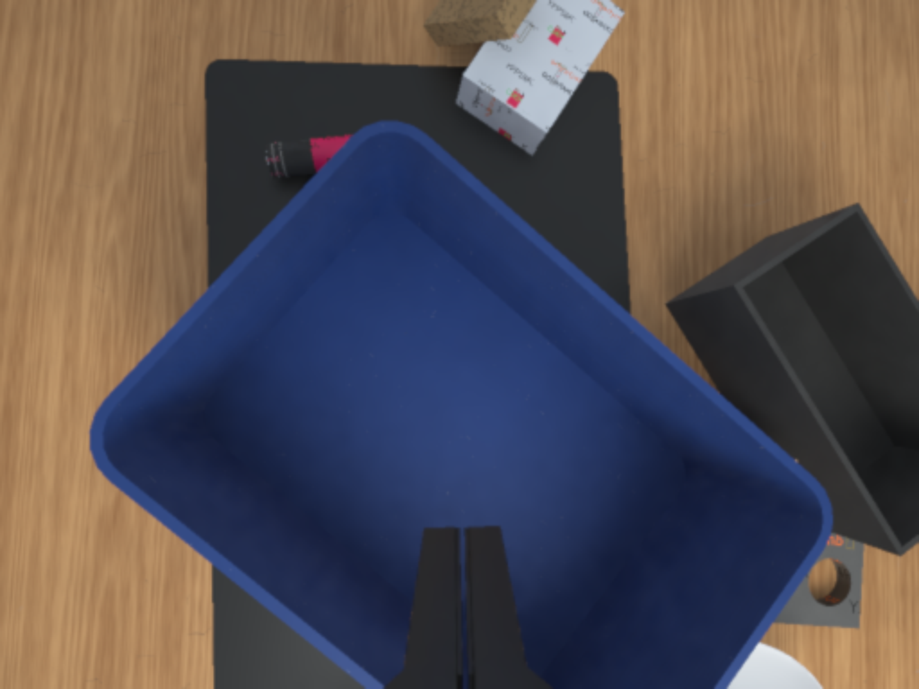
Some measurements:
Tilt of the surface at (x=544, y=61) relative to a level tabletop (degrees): 0
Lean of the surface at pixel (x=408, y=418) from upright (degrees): 90
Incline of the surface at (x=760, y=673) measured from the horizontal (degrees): 63
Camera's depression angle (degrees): 82
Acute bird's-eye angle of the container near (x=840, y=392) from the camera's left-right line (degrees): 58
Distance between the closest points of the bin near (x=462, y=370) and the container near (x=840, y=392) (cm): 5
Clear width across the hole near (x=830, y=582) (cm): 3
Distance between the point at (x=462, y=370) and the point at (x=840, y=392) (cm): 28
